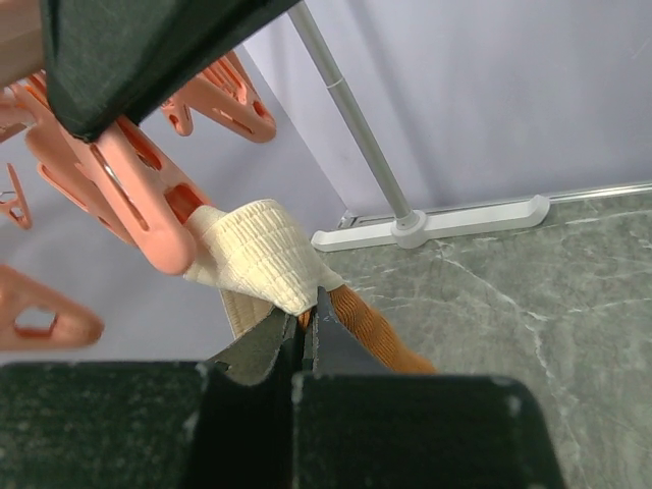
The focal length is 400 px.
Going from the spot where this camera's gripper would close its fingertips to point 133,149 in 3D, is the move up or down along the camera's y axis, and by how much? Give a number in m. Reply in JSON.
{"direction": "up", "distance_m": 0.046}

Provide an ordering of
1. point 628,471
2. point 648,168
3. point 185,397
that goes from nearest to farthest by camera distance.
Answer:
1. point 185,397
2. point 628,471
3. point 648,168

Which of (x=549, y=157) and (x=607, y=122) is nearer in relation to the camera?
(x=607, y=122)

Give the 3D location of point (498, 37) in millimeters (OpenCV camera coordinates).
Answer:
(204, -246, 461)

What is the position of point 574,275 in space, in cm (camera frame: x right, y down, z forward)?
(26.3, 3.0, 41.7)

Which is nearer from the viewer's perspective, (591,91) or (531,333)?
(531,333)

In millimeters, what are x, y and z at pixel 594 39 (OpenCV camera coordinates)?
(289, -223, 423)

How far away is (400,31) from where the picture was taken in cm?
50.5

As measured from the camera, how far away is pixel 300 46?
58.6 centimetres

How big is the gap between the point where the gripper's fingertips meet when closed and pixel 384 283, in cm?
42.6

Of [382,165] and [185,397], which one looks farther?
[382,165]

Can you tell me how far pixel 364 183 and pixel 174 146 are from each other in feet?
1.093

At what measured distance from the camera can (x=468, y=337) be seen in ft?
1.412

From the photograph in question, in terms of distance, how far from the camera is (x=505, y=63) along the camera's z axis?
478 mm

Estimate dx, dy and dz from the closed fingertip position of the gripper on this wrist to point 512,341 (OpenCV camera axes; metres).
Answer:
(0.196, 0.078, 0.250)

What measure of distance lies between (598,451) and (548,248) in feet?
0.755

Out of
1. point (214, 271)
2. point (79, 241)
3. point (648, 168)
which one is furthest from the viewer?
point (648, 168)

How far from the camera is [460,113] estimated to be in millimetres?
549

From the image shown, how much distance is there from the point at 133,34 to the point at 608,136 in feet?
1.835

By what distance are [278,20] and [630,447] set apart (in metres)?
0.627

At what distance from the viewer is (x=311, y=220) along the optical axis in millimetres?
721

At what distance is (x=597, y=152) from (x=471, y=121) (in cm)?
16.1

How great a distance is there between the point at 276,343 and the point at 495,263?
452mm

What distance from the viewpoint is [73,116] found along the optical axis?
0.103 metres

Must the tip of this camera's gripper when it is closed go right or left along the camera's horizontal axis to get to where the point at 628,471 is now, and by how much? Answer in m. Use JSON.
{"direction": "right", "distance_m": 0.223}

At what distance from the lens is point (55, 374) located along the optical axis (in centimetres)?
3.4

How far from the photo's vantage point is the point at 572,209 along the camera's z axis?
48.4cm
